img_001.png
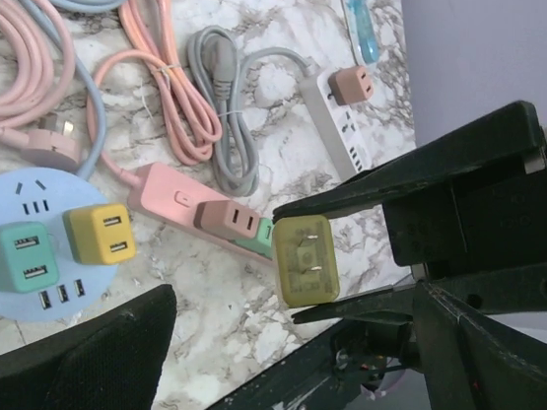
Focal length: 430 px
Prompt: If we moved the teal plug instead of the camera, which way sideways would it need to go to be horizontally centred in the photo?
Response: Right.

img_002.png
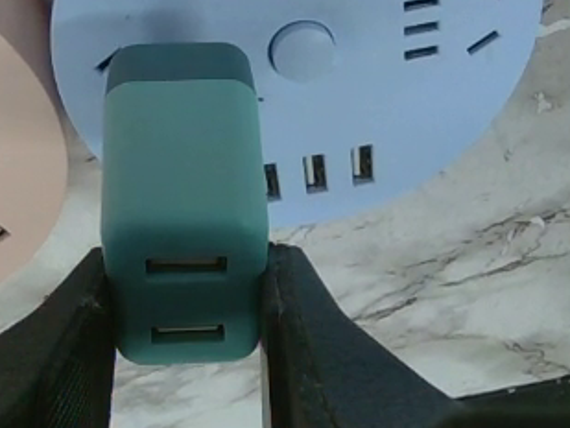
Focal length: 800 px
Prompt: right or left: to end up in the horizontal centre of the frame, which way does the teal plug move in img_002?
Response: Right.

